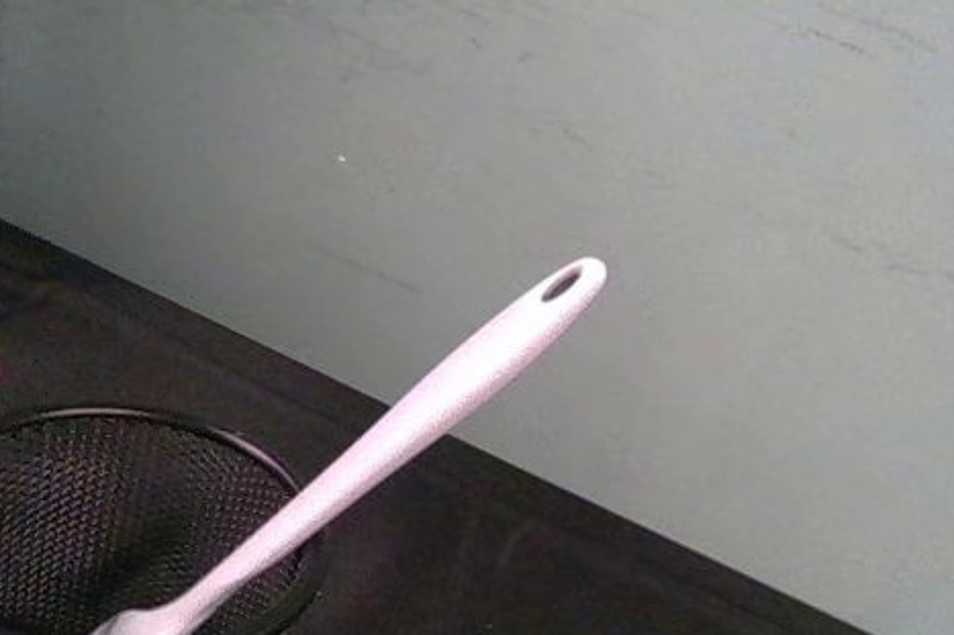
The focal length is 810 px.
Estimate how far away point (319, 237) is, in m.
0.78
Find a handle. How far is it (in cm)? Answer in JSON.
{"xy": [526, 329], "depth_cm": 17.9}
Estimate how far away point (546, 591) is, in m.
0.36
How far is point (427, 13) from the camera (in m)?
0.67
